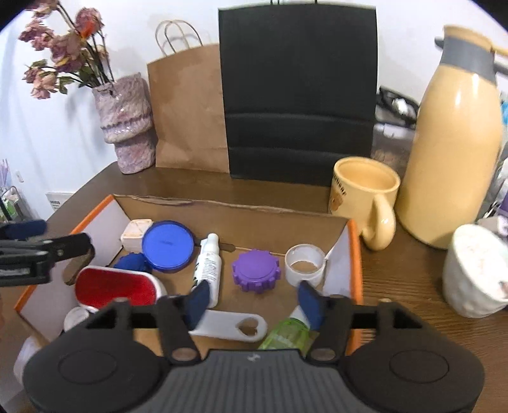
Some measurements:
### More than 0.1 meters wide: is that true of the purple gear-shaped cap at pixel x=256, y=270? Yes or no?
no

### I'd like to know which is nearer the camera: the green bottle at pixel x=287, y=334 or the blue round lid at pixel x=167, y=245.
green bottle

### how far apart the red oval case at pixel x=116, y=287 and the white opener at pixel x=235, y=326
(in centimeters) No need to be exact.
14

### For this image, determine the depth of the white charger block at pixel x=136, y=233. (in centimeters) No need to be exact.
29

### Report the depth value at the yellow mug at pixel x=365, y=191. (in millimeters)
259

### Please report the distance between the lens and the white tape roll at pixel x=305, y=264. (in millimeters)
257

